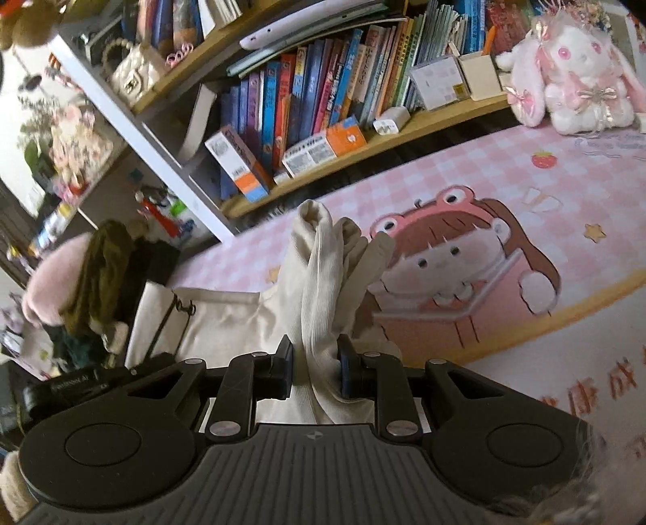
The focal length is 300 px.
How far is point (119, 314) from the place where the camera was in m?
0.54

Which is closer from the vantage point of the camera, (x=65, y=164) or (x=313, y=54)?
(x=313, y=54)

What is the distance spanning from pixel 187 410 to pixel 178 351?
0.18 meters

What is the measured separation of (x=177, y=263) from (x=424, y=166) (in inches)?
22.79

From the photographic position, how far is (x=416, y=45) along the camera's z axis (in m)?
0.36

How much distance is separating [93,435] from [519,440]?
89 mm

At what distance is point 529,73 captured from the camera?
0.859 ft

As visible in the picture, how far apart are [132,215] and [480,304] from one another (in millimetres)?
894

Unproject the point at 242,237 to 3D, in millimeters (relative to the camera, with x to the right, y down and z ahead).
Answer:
(-134, -61, 563)

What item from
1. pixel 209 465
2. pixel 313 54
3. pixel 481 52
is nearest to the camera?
pixel 209 465

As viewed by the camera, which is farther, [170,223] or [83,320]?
[170,223]

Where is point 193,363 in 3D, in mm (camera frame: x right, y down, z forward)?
(-36, 28, 83)

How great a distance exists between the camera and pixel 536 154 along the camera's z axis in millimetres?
291

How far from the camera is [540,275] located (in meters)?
0.21

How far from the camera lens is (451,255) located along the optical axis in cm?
28.1

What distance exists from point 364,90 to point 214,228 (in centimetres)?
38.5

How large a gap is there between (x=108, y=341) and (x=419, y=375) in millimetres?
663

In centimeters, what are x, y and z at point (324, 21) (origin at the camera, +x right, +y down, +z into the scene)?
(1.7, -34.7, 31.7)

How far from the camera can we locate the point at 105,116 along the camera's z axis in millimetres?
398

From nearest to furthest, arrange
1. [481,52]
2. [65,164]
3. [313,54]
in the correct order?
[481,52] → [313,54] → [65,164]

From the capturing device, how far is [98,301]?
0.50 m

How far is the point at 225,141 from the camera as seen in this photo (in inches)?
17.90
